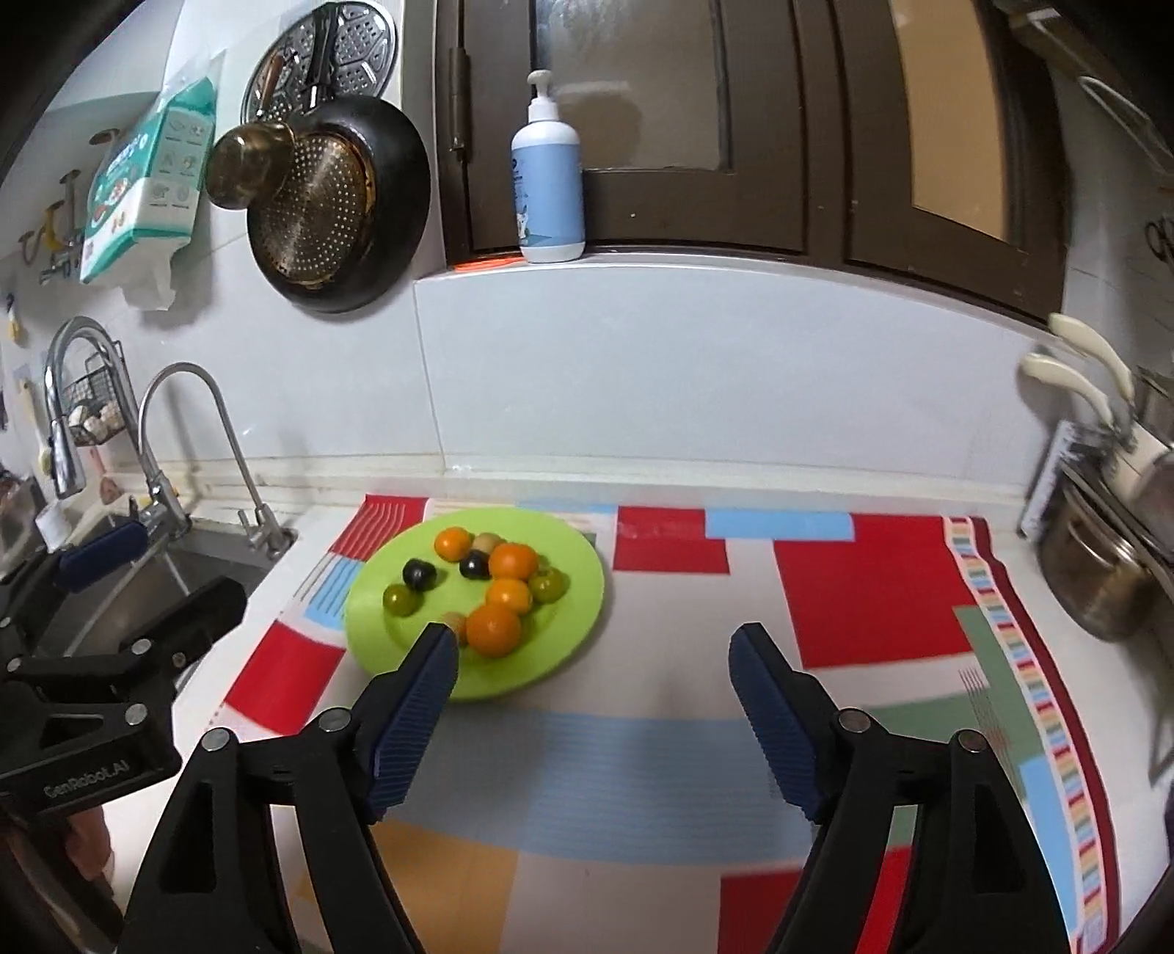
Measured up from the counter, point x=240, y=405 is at 13.9 centimeters.
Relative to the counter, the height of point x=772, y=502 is 2.6 centimeters.
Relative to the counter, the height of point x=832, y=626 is 0.0 centimeters.
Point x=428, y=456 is 5.7 centimeters above the counter.
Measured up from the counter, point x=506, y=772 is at 0.0 centimeters.
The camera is 26.7 centimeters above the counter.
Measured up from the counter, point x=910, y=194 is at 35.1 centimeters.
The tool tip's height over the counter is 16.4 centimeters.
